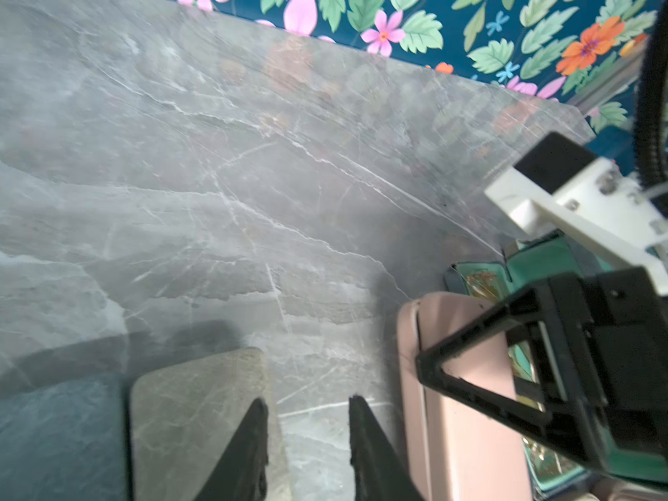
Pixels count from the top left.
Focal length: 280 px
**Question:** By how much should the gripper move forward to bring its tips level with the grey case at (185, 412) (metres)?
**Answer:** 0.023 m ahead.

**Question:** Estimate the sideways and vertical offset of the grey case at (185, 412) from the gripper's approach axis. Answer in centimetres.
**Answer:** It's 6.2 cm to the left and 3.6 cm down.

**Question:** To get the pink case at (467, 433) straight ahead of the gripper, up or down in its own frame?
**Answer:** It's down.

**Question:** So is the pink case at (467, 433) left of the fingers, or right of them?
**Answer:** Easy: right.

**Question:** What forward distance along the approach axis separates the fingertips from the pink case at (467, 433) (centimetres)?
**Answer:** The pink case at (467, 433): 3.4 cm.

